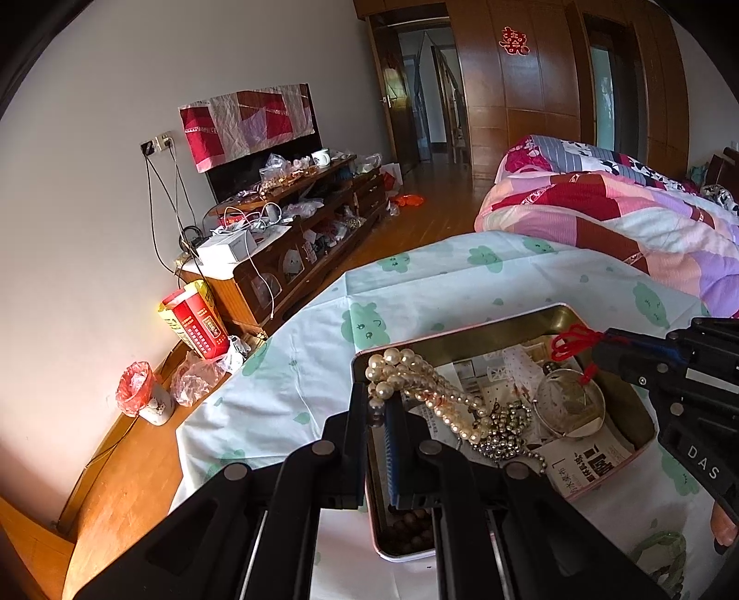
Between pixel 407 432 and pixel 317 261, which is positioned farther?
pixel 317 261

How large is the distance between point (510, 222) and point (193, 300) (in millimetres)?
1169

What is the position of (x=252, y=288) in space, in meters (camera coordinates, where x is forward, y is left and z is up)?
(1.060, 0.477, 0.119)

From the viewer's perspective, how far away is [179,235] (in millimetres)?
1074

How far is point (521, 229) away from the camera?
0.55 m

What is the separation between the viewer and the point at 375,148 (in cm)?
242.3

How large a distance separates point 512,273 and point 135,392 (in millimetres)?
1265

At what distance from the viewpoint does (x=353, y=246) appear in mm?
1681

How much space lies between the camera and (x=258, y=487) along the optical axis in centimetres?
6.4

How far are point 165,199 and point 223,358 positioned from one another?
786 millimetres

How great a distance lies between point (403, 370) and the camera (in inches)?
4.91

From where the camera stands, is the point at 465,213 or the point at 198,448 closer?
the point at 198,448

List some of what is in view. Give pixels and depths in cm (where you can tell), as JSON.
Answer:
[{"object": "red-and-yellow box", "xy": [194, 318], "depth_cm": 103.4}, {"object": "open metal tin", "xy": [510, 323], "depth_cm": 21.6}, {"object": "silver bangle", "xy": [568, 406]}, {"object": "pearl necklace", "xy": [415, 378]}, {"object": "cluttered wooden cabinet", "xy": [295, 221]}, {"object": "red cord", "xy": [575, 346]}]

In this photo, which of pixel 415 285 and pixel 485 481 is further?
pixel 415 285

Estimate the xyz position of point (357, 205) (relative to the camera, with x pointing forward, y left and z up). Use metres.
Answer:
(1.676, 0.092, 0.701)

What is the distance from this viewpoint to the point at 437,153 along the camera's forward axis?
399.4 cm

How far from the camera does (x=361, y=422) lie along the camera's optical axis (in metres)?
0.09

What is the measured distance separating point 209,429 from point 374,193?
1.89 meters
